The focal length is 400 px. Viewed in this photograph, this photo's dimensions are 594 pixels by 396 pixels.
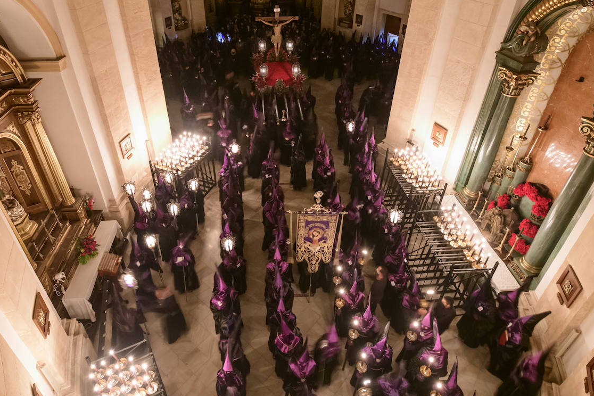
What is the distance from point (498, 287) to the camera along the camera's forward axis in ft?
26.2

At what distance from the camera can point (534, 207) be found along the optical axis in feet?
27.1

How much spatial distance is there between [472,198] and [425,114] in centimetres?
262

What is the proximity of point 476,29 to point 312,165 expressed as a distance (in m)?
5.61

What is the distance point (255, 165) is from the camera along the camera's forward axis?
38.6ft

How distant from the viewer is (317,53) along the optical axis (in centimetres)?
1800

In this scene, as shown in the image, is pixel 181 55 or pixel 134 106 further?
pixel 181 55

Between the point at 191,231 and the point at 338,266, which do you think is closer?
the point at 338,266

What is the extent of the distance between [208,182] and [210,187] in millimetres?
189

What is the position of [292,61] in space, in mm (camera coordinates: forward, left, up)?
(16082, 209, 5367)

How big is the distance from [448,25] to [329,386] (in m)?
8.28

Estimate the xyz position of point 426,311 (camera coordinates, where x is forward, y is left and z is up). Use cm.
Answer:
(695, -220, -196)

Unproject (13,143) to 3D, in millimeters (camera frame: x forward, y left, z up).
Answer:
(7203, 5299, 1010)

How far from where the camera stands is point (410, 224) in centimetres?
998

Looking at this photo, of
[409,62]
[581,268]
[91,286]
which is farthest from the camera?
[409,62]

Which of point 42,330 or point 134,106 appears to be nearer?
point 42,330

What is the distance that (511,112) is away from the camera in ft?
28.7

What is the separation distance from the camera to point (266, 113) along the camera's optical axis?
13.3 metres

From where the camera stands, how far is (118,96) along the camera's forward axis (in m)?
8.93

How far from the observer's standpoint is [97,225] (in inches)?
347

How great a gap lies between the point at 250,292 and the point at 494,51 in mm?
7133

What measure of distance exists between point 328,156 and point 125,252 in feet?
17.8

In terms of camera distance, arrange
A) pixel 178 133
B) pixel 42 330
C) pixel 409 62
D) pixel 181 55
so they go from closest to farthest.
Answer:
1. pixel 42 330
2. pixel 409 62
3. pixel 178 133
4. pixel 181 55
